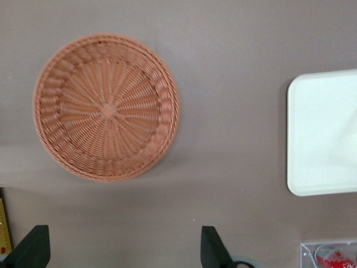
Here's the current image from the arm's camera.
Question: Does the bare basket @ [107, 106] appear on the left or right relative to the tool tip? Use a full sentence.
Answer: To bring the tool in line with the bare basket @ [107, 106], nudge it left.

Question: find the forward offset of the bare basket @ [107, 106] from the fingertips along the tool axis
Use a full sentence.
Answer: Counting only the direction the gripper points, the bare basket @ [107, 106] is ahead of the jaw tips by 40.8 centimeters.

